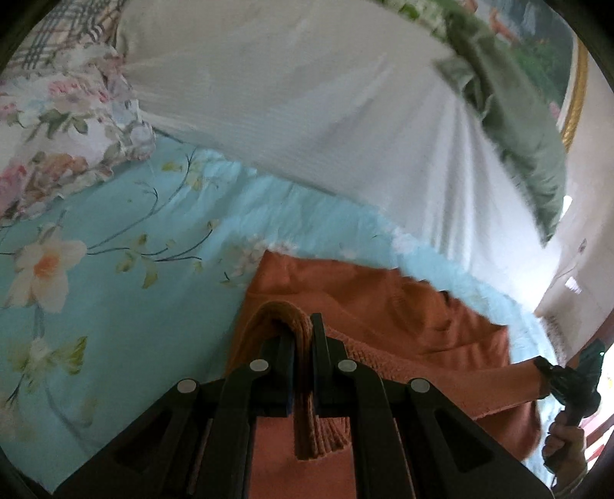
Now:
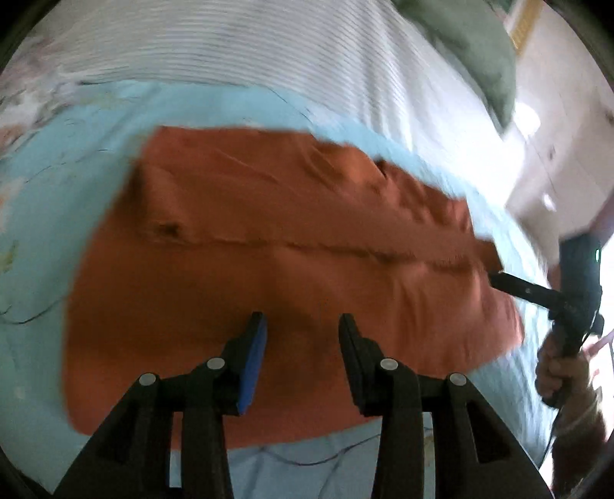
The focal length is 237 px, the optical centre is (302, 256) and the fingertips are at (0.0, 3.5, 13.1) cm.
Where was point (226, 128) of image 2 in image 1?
[320, 257]
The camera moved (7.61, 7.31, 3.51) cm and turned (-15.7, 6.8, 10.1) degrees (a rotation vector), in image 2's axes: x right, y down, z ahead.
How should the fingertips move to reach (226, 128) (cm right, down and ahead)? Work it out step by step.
Match in image 1: (320, 257)
Lens distortion: too large to triangulate
Estimated depth ≈ 22.6 cm
Right of the camera ≈ -8.5 cm
Down from the camera ≈ -14.4 cm
From the fingertips = (right, down, depth) − fingertips = (-8.5, -14.4, 22.6) − (0.0, 3.5, 13.1) = (-8.5, -17.9, 9.5) cm
Between the fingers? no
